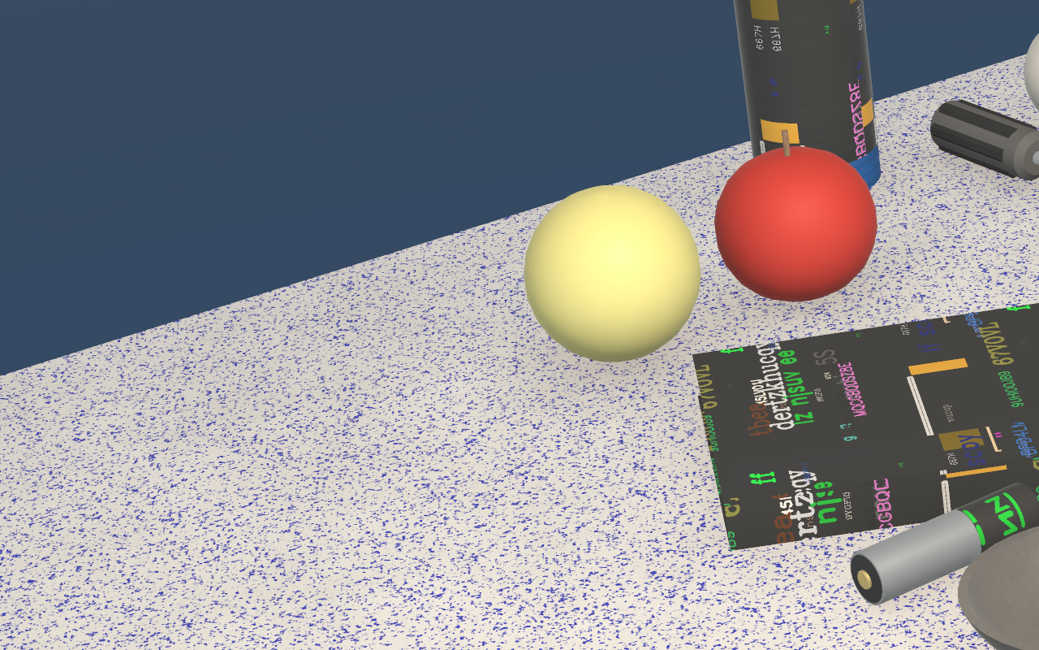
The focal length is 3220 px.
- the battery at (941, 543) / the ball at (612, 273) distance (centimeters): 20.3
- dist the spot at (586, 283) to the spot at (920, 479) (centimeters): 17.2
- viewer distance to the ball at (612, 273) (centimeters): 118.3
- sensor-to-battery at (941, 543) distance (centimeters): 103.0
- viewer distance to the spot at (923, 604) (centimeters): 102.7
